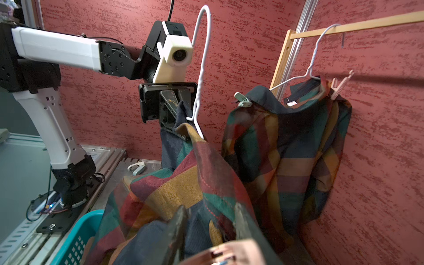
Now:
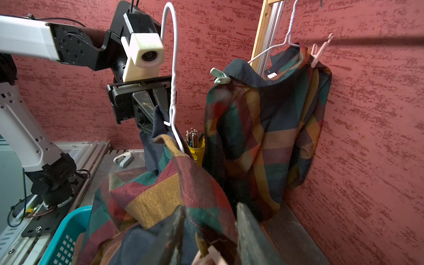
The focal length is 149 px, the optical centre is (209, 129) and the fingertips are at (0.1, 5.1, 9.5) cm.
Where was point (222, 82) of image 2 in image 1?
[244, 105]
